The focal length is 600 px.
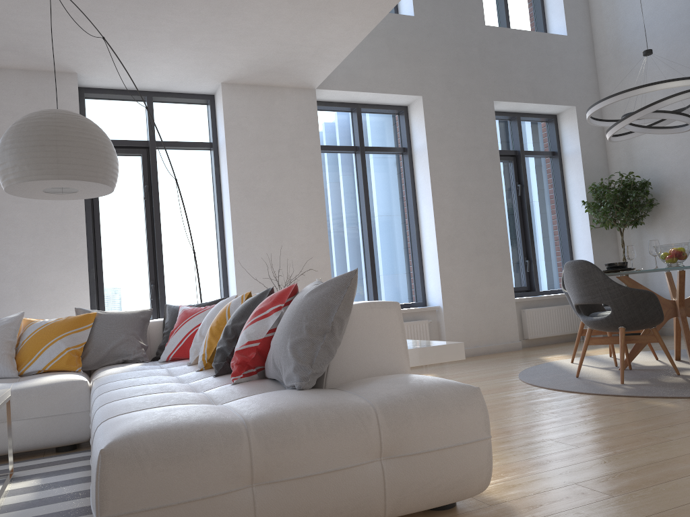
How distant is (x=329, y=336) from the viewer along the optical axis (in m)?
2.20

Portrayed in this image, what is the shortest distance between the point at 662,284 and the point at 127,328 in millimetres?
6143

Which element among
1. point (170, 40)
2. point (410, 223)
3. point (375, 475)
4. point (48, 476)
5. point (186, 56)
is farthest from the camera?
point (410, 223)

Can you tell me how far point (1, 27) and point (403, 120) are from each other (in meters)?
4.22

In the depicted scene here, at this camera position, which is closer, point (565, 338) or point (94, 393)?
point (94, 393)

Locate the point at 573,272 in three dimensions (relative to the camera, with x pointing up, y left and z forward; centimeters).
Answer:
(-11, -167, 438)

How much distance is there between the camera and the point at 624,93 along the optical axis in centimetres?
441

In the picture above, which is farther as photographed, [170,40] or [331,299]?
[170,40]

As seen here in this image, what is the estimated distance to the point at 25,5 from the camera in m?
4.20

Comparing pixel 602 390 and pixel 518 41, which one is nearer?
pixel 602 390

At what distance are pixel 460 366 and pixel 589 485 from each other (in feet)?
12.4

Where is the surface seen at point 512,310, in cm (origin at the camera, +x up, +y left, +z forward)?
(-61, -197, 702)

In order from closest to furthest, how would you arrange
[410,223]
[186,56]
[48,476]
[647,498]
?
[647,498]
[48,476]
[186,56]
[410,223]

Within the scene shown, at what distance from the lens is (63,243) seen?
521 cm

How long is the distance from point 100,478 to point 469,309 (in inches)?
221

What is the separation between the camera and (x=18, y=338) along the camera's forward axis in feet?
13.5

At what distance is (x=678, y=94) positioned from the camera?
4.35 m

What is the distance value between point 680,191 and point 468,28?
10.3ft

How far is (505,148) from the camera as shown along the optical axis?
7809mm

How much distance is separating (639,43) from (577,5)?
1076mm

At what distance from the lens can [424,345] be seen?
2.82 m

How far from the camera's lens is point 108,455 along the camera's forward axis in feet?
5.14

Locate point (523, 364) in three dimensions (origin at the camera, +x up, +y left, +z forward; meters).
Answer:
(-1.00, -1.69, 5.66)
